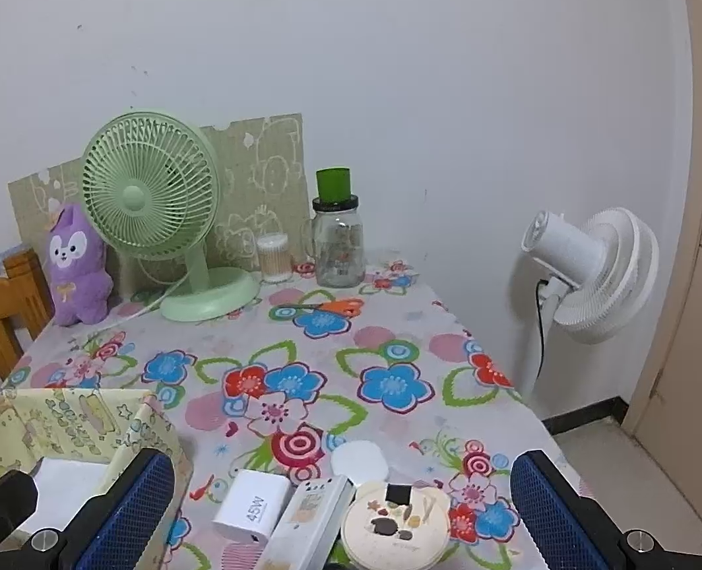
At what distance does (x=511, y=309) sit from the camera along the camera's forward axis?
3.043 ft

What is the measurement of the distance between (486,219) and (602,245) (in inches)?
9.90

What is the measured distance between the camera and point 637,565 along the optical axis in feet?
0.167

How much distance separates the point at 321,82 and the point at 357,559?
2.278ft

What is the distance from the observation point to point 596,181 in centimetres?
83.1

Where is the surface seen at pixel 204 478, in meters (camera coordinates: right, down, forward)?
(-0.131, 0.169, 0.315)

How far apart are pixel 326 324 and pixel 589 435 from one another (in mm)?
1171

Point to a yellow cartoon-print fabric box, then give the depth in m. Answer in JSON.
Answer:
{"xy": [81, 413], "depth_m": 0.285}

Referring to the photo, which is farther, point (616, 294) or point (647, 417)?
point (647, 417)

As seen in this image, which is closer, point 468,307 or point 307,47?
point 307,47

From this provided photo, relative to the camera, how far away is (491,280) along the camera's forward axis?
883 millimetres

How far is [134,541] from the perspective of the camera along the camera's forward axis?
74 millimetres

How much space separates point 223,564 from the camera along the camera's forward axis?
9.30 inches

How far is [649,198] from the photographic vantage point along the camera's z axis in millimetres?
874

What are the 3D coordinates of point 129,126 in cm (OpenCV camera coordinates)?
(-27.9, -21.3, 44.0)

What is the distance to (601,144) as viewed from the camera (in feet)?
2.604

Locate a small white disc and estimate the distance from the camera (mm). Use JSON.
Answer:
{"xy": [359, 461], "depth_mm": 310}

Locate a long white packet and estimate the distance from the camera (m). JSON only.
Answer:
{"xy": [295, 545], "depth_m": 0.225}

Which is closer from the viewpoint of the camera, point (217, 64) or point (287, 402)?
point (287, 402)

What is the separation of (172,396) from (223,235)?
379mm
